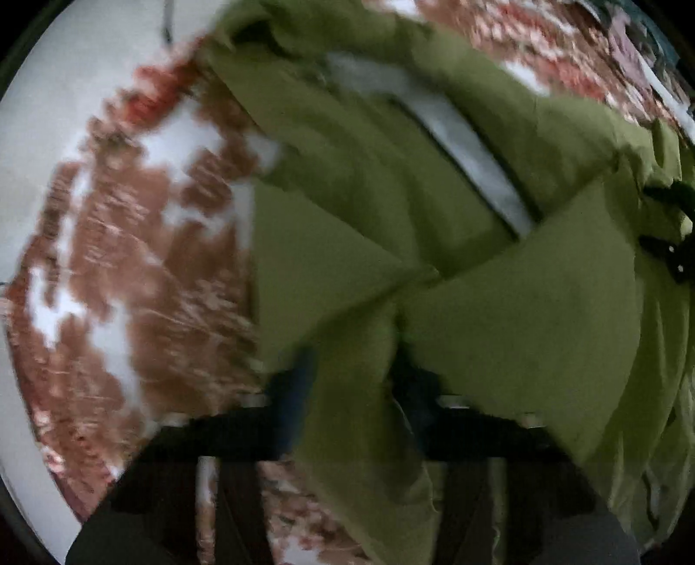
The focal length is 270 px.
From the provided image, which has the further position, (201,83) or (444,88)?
(201,83)

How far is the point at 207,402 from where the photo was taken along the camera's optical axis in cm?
17.1

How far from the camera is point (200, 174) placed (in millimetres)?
208

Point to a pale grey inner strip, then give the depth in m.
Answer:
(469, 144), 0.185 m

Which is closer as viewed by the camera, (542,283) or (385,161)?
(542,283)

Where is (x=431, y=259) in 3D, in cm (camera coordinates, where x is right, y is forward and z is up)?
(5.0, 16.0, 1.7)

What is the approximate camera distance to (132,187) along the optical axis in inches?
8.01

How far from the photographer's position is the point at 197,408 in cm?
17.1

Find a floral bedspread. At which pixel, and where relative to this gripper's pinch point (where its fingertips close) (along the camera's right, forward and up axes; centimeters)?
[130,270], offset (-21.7, 6.5, 5.1)

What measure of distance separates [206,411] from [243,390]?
43 mm

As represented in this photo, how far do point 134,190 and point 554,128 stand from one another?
16.55 inches

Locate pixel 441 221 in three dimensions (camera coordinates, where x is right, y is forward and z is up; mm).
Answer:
(59, 164, 42)

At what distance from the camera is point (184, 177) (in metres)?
0.207

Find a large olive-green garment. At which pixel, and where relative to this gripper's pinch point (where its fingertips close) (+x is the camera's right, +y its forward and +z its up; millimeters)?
(500, 304), offset (71, -17, 26)

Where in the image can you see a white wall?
[65,87]

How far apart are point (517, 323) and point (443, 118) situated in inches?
7.05

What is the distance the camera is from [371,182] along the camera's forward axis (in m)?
0.164

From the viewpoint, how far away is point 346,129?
0.570 ft

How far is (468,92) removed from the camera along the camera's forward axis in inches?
6.63

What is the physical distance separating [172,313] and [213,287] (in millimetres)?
48
